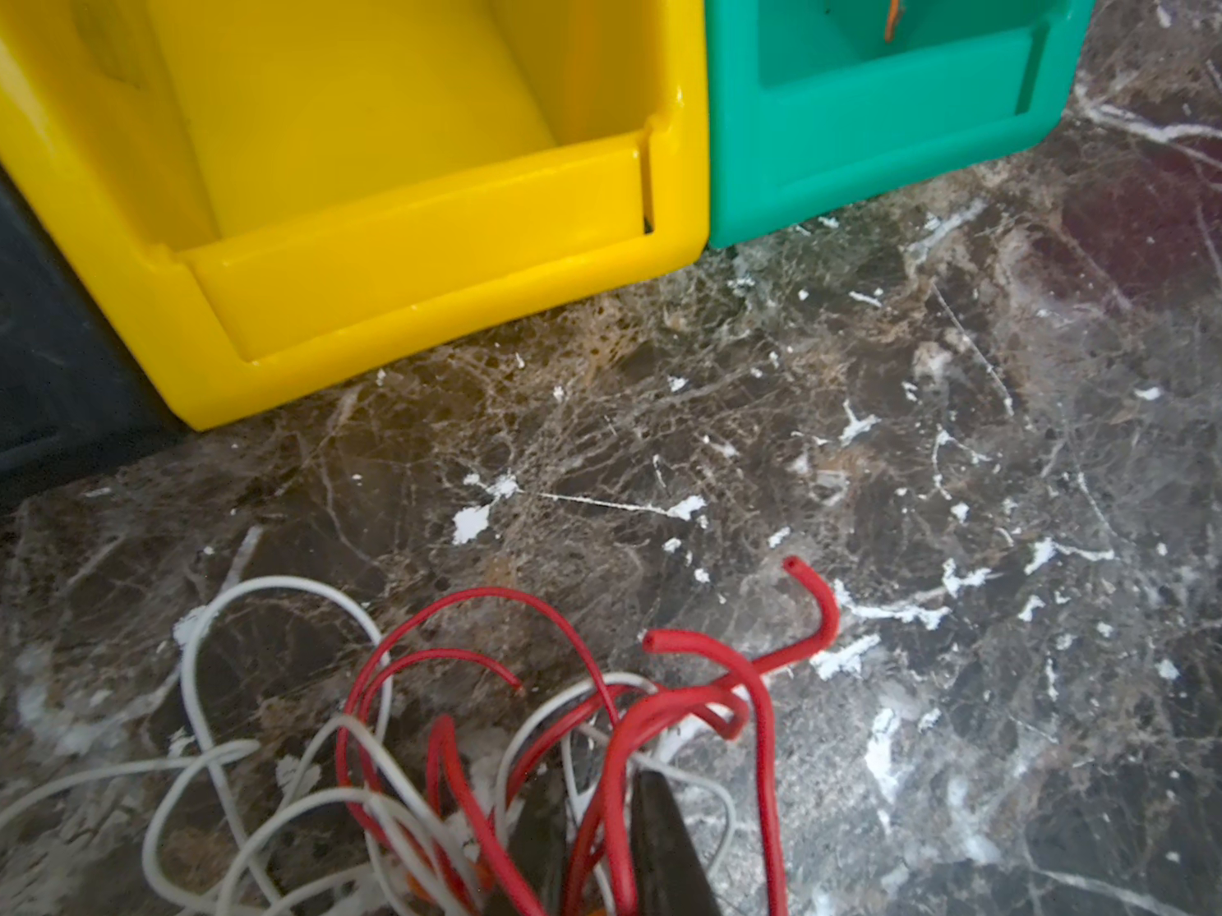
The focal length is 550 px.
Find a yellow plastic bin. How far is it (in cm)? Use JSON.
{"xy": [500, 169], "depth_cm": 11.3}
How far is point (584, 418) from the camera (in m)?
0.150
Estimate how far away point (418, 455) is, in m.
0.141
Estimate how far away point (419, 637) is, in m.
0.129
